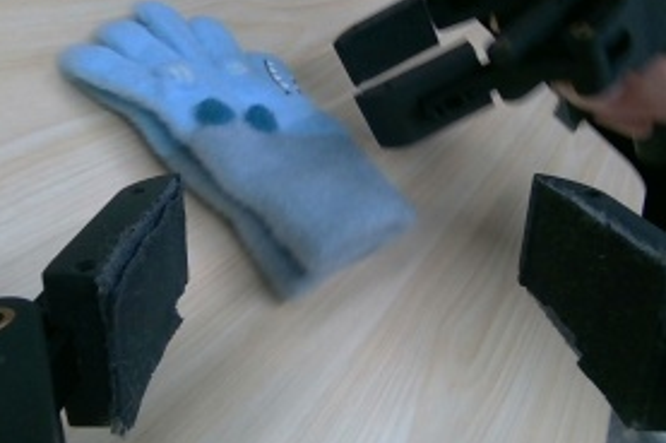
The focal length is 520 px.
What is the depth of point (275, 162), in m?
0.186
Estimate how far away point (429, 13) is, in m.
0.210
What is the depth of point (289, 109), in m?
0.210
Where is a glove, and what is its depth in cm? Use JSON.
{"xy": [241, 157], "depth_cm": 18.0}
